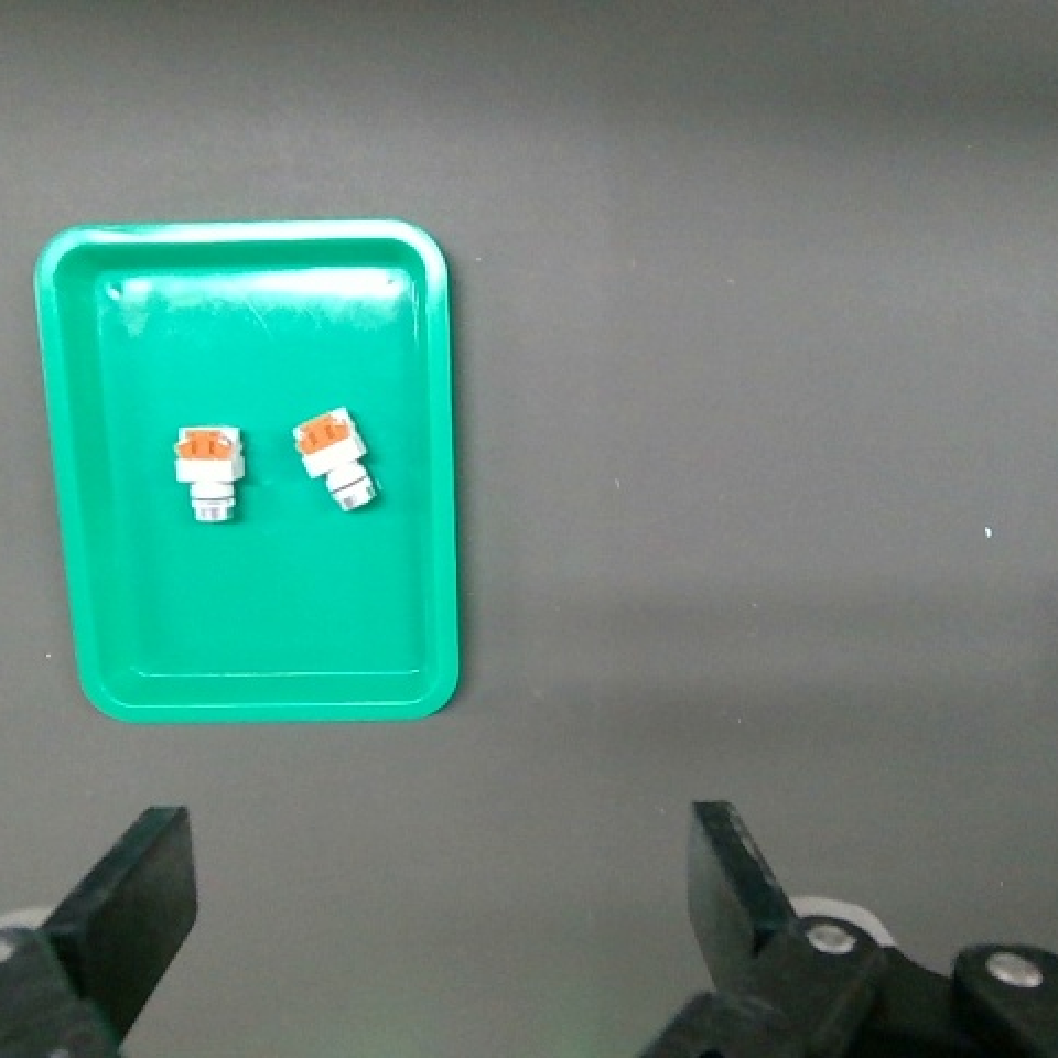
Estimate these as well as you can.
- Planning a pinch grasp: is the green tray narrower than the 100 mm finger gap? Yes or no?
- no
